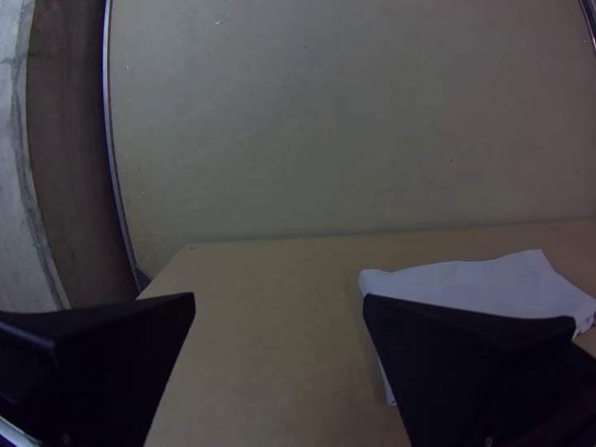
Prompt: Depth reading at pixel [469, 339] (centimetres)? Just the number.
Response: 5

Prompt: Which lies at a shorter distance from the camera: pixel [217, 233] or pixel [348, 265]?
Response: pixel [348, 265]

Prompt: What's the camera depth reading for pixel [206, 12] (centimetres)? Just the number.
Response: 45

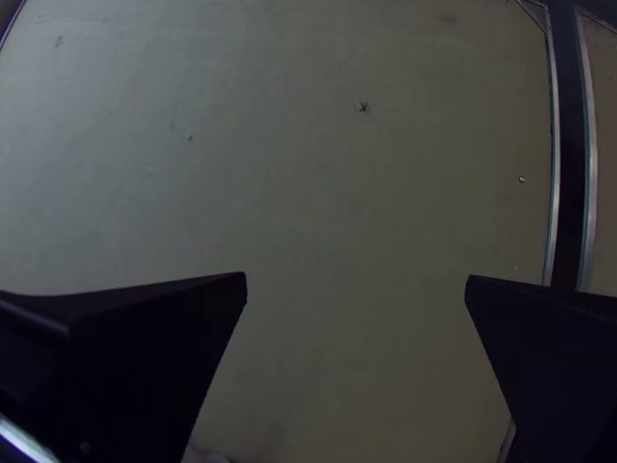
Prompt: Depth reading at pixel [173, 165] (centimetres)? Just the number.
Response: 58

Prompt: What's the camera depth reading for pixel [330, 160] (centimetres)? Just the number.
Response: 56

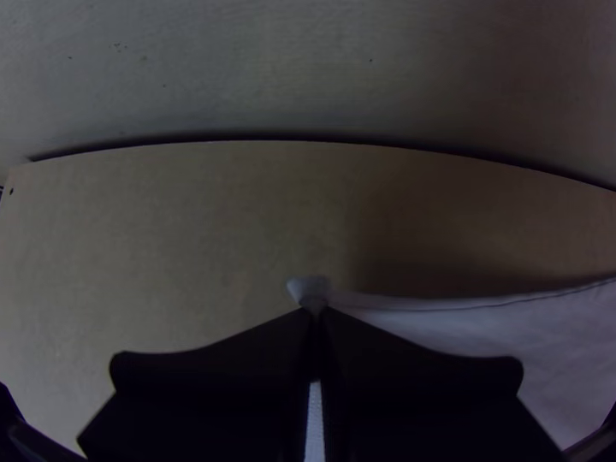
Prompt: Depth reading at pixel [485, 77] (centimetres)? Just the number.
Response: 13

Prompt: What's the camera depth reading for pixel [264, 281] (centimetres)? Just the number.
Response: 15

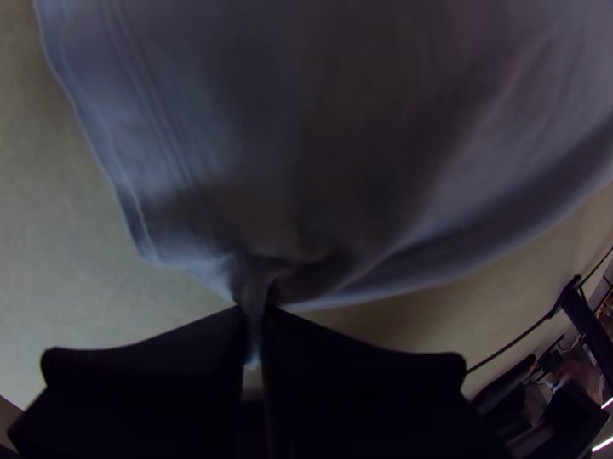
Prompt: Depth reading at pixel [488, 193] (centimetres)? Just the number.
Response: 11

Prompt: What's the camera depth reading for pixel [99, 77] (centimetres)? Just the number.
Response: 5

